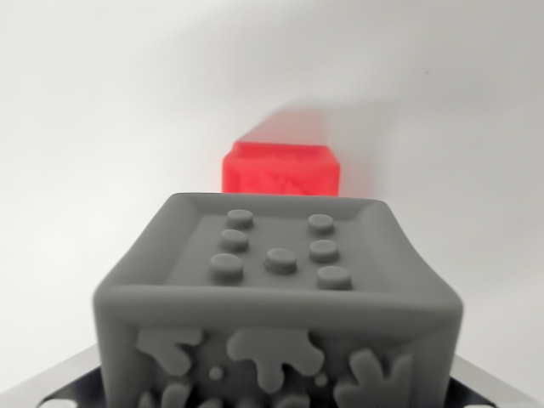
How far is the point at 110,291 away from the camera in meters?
0.07

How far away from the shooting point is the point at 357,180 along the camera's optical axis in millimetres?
245

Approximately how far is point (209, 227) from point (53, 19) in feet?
0.63

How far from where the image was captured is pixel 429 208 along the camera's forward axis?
25.0cm

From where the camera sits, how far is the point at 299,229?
0.315 ft

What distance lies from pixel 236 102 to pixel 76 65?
87 millimetres

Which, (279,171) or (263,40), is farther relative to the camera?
(263,40)

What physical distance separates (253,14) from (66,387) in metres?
0.20

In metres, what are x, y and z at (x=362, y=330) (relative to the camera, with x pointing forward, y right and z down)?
(0.071, 0.014, 0.021)

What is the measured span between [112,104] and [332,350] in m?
0.21

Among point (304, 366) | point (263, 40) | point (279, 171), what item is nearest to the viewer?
point (304, 366)

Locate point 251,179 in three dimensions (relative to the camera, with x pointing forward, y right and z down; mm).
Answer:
(195, -12, -12)

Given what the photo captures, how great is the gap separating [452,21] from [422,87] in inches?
1.35

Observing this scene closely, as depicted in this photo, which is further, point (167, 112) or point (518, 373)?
point (518, 373)

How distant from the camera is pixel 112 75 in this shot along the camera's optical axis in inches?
9.10

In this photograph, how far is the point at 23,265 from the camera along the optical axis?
264 millimetres

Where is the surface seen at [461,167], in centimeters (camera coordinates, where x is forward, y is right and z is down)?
(24.3, 10.3, -2.1)

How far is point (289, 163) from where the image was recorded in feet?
0.64

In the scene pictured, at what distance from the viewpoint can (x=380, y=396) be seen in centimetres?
7.5

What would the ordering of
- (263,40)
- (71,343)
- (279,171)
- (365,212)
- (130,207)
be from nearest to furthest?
(365,212)
(279,171)
(263,40)
(130,207)
(71,343)

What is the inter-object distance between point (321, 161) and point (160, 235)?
0.13m

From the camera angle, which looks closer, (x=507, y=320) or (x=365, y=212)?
(x=365, y=212)

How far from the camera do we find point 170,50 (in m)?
0.23
